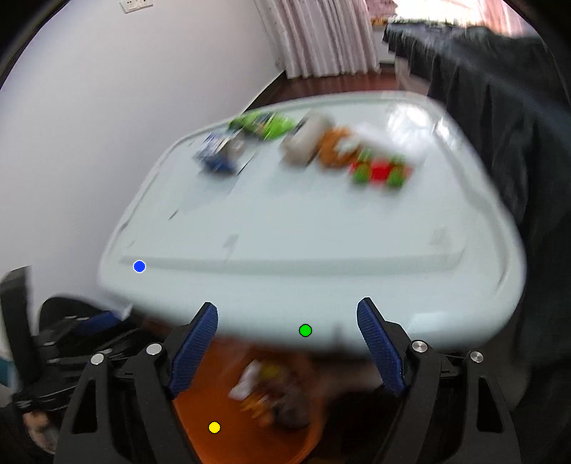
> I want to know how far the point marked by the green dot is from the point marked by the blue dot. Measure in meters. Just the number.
0.267
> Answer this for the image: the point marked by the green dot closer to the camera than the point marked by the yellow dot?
Yep.
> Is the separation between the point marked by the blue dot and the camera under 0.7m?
Yep.
